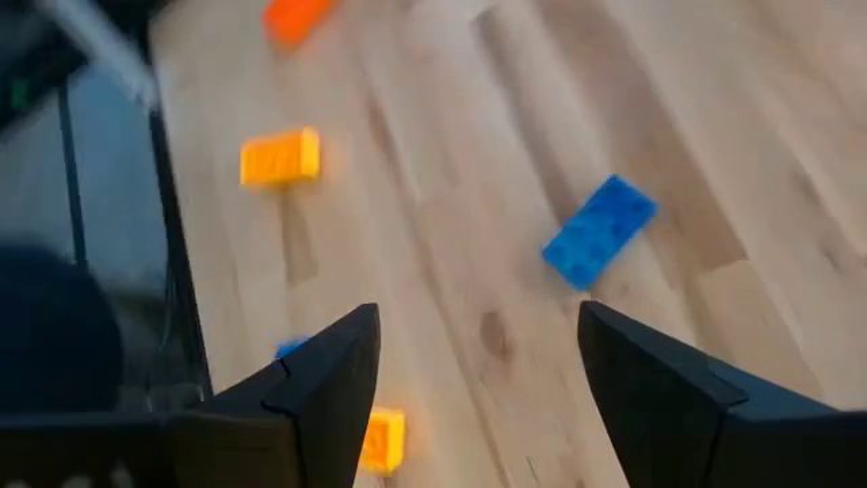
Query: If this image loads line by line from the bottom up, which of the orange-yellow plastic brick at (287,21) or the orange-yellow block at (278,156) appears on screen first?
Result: the orange-yellow block
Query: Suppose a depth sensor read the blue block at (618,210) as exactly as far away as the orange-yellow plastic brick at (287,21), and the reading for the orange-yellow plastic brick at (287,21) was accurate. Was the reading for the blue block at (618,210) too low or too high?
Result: too high
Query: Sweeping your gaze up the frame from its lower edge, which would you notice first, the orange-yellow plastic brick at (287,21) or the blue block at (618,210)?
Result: the blue block
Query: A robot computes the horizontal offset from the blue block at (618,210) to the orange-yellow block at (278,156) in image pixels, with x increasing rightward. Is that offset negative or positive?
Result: negative
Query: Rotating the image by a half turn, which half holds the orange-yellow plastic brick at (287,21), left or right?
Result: right
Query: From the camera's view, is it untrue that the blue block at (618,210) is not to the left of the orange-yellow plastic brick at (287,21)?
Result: no
